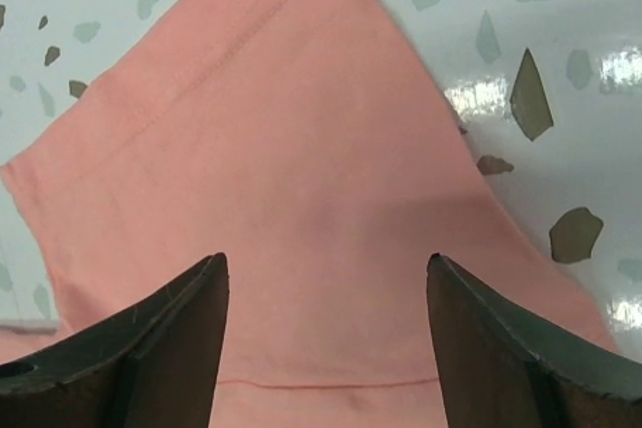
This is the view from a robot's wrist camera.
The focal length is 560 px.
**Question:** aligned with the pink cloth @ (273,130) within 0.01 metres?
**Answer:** Nope.

